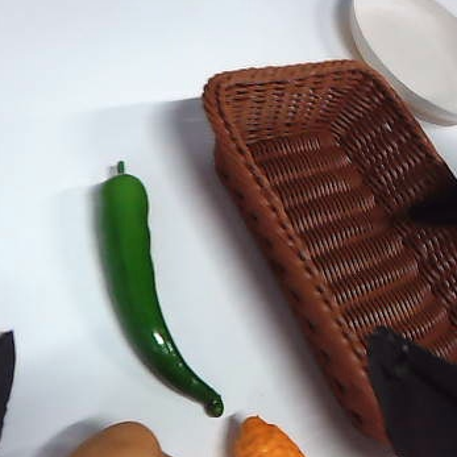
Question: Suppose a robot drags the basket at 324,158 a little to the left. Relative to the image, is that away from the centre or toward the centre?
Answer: toward the centre

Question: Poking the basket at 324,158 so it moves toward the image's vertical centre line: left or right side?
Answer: right

